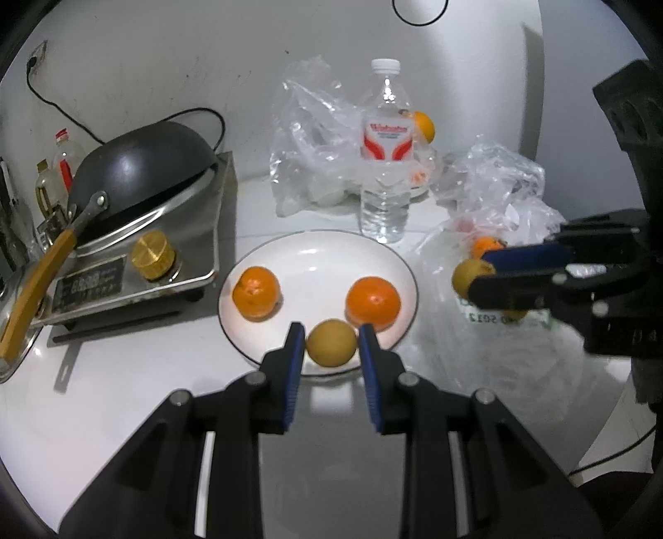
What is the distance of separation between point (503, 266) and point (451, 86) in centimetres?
69.1

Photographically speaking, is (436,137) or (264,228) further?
(436,137)

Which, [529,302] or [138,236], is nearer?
[529,302]

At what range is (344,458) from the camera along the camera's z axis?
0.434 feet

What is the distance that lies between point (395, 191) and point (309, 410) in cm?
24.1

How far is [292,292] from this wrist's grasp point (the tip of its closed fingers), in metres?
0.123

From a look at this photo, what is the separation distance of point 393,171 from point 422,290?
133 mm

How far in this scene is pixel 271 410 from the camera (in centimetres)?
6.7

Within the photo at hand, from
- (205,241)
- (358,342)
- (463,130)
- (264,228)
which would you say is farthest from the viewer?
(463,130)

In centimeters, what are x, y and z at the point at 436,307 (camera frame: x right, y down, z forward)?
(10.4, 3.9, 22.9)

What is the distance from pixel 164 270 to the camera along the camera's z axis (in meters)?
0.178

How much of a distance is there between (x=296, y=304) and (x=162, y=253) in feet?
0.428

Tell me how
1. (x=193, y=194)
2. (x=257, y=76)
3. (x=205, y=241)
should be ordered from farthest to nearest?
(x=257, y=76)
(x=193, y=194)
(x=205, y=241)

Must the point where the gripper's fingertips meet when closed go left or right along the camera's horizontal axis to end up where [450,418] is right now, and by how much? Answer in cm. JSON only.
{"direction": "right", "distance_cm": 3.8}

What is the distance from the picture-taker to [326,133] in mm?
301

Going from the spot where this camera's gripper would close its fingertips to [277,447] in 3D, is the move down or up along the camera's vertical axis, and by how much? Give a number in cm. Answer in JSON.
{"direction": "down", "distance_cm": 8.9}

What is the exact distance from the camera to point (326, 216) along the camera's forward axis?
38.2 centimetres

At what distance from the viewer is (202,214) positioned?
24.2 cm

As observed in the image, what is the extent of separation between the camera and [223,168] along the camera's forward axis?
369 millimetres

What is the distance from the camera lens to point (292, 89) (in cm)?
27.9

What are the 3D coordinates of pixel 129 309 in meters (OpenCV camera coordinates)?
(-0.217, 0.045, 0.209)

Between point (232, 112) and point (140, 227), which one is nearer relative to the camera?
point (140, 227)

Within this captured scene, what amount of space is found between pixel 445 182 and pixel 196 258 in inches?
14.72

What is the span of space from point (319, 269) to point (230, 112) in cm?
44.7

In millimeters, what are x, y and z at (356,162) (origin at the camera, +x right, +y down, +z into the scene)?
(36, -135, 306)

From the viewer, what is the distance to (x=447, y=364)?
180 millimetres

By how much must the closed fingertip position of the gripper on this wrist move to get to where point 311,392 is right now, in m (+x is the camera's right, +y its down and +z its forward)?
(-0.013, 0.058, 0.043)
